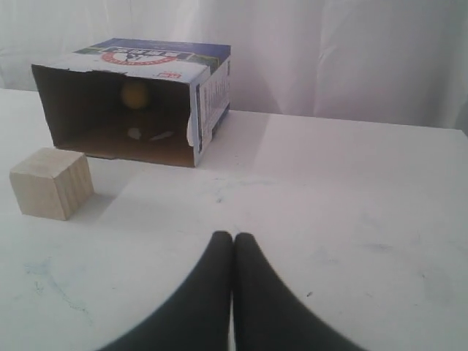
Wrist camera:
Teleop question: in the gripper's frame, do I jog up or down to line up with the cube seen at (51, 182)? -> down
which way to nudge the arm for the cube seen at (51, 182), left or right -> left
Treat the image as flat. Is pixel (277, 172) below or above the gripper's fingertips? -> above
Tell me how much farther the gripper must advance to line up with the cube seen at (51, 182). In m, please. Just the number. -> 0.273
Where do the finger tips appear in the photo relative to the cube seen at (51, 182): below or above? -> below
